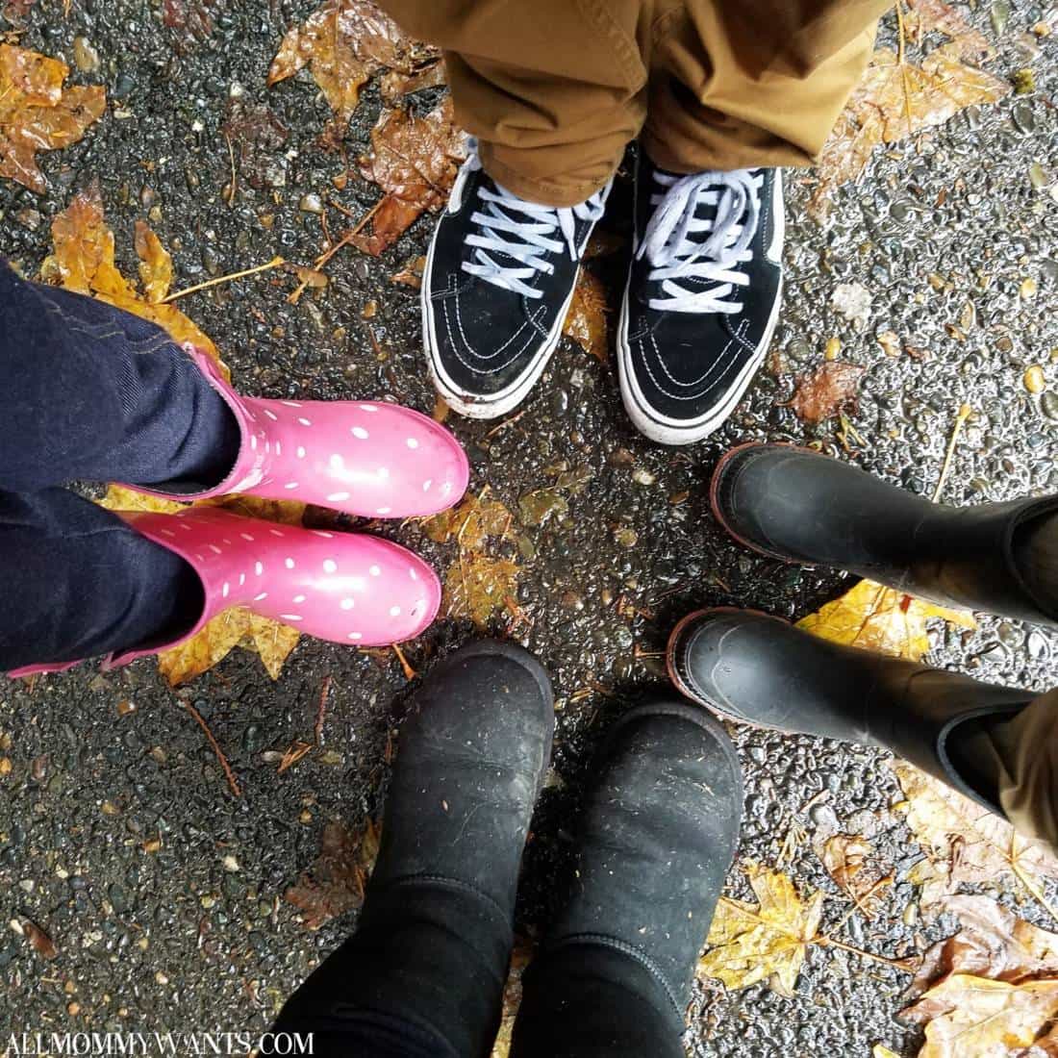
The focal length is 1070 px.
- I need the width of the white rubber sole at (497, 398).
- Around 8.7 centimetres.
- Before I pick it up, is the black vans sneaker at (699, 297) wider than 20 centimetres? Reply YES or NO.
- NO.
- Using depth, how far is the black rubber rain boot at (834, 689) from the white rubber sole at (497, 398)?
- Around 29.6 centimetres.
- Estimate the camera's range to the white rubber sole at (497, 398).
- Around 74.6 centimetres.
